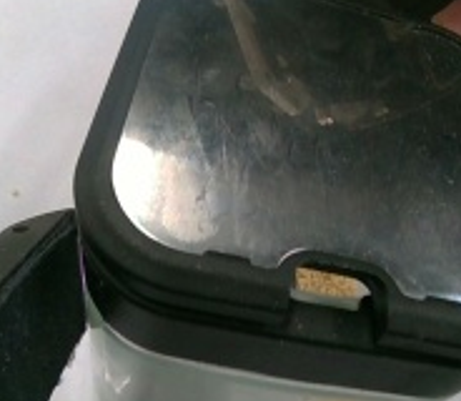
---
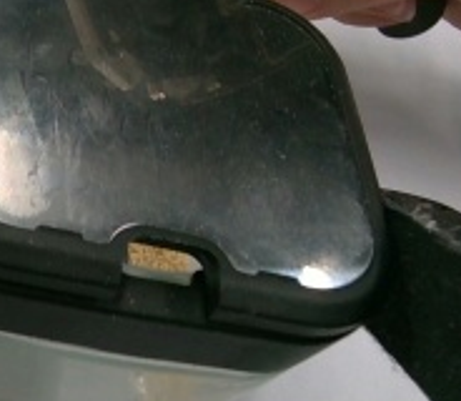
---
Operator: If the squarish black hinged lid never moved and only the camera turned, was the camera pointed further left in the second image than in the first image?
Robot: no
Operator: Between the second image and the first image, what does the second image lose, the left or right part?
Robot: left
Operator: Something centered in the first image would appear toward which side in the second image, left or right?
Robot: left
